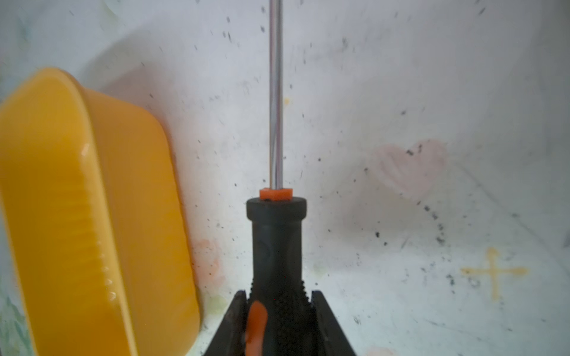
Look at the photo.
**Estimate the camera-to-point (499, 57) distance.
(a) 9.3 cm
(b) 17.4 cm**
a

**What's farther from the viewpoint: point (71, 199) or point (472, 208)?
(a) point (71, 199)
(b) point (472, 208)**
a

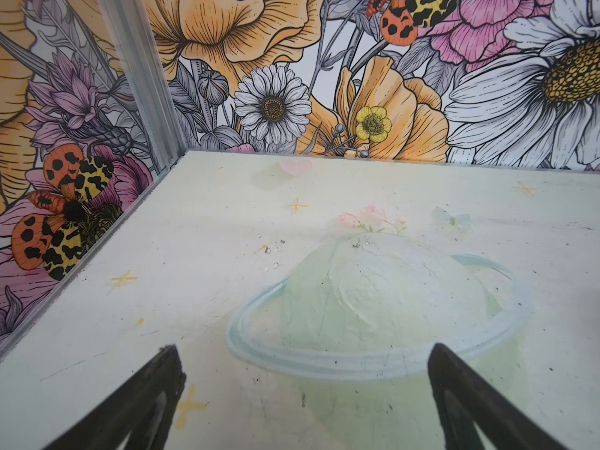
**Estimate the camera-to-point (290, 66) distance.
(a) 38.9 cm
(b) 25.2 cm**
a

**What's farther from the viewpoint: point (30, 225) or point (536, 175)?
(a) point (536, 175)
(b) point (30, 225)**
a

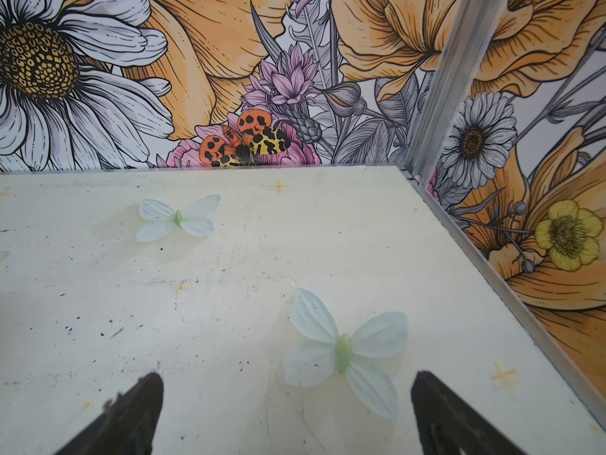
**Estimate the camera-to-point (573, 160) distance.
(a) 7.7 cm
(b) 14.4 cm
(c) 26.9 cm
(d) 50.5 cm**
c

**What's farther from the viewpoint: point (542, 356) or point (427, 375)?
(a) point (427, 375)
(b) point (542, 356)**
b

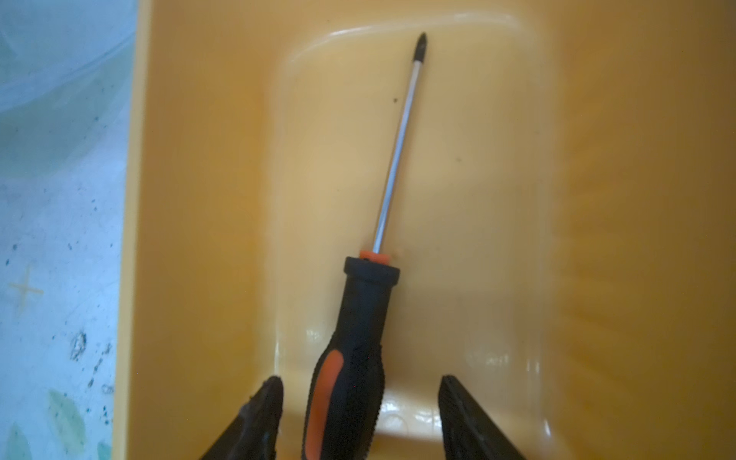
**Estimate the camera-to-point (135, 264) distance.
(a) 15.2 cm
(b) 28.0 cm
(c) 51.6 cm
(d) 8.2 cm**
d

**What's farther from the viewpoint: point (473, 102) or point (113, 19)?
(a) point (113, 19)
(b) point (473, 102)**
a

